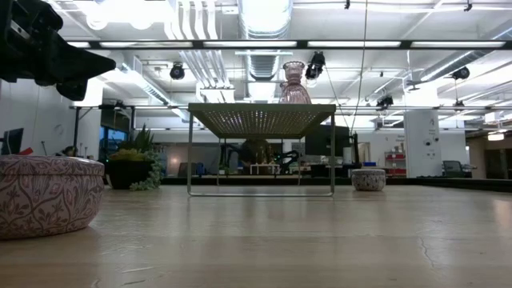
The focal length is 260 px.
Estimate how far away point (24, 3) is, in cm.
34.7
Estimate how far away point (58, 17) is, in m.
0.389
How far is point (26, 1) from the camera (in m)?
0.347
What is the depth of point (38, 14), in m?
0.353
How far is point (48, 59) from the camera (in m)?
0.334
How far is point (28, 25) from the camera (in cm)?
34.5
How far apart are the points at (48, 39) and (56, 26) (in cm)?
8.0
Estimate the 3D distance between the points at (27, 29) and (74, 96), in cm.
11.5
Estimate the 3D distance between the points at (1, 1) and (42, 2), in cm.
8.5
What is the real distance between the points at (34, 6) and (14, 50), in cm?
10.7
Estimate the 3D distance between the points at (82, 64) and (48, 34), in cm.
4.8
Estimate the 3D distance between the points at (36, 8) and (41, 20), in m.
0.017
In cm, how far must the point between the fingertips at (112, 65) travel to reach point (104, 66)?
1.2
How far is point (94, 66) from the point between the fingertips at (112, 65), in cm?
2.3
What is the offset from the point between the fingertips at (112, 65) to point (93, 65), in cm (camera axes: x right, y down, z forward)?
-1.8, 0.5, -1.5
